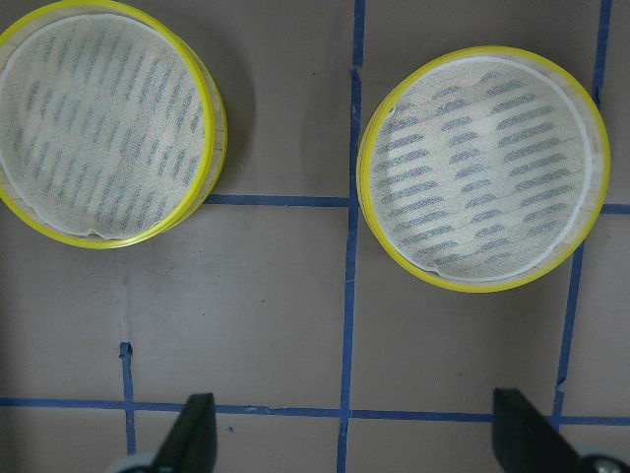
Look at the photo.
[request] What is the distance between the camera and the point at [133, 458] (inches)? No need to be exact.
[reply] 21 inches
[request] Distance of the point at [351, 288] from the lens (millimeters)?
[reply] 493 millimeters
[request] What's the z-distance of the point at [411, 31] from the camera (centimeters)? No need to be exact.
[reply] 45 centimeters
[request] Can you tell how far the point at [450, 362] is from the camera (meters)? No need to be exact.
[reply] 0.50 meters
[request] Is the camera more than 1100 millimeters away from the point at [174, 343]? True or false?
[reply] false
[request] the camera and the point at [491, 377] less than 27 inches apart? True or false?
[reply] true
